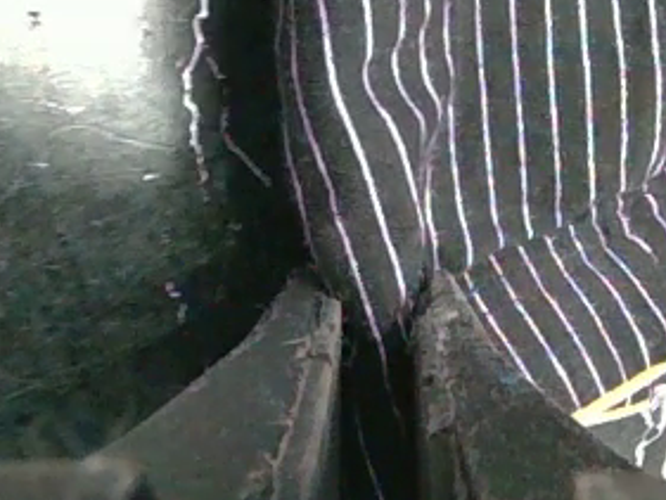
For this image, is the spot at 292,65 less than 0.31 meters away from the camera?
Yes.

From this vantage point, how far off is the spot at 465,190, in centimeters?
~15.2 centimeters.

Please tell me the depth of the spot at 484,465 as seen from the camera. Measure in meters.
~0.077 meters.

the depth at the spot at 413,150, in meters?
~0.138 meters.

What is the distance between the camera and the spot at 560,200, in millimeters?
~162 millimeters.

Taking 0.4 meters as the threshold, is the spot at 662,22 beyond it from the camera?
No.

